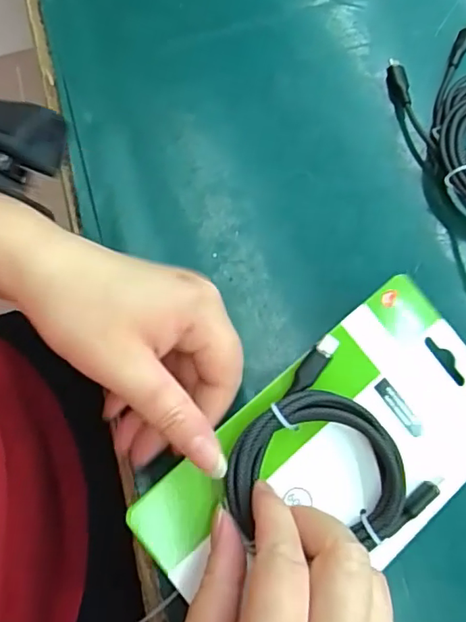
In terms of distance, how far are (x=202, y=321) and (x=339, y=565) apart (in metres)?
0.108

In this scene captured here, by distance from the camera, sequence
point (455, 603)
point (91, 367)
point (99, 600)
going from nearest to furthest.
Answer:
point (91, 367)
point (455, 603)
point (99, 600)

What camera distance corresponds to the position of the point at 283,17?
1.189ft

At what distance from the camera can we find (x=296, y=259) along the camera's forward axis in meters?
0.315

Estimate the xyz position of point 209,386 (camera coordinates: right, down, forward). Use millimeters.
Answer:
(-11, 34, 251)

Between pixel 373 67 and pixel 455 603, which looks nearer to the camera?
pixel 455 603

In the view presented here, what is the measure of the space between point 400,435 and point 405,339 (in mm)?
48

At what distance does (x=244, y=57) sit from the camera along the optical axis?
0.347 metres

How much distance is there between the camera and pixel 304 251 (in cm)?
31.5

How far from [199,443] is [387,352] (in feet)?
0.351

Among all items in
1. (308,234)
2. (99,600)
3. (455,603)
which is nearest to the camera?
(455,603)

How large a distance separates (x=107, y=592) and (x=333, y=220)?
321 mm

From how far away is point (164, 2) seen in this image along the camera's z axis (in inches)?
14.52

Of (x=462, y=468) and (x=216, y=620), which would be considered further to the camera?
(x=462, y=468)

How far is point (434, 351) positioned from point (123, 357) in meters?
0.159

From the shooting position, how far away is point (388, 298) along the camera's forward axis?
0.276 metres

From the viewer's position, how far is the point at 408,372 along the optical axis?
0.896 feet

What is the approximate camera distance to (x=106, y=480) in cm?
45.6

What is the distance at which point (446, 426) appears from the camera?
0.272 m

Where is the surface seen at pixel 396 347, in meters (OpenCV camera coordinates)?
(0.084, 0.018, 0.274)

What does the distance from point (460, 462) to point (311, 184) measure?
6.94 inches

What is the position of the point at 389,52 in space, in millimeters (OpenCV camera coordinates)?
(106, -175, 343)

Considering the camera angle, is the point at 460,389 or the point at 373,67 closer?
the point at 460,389
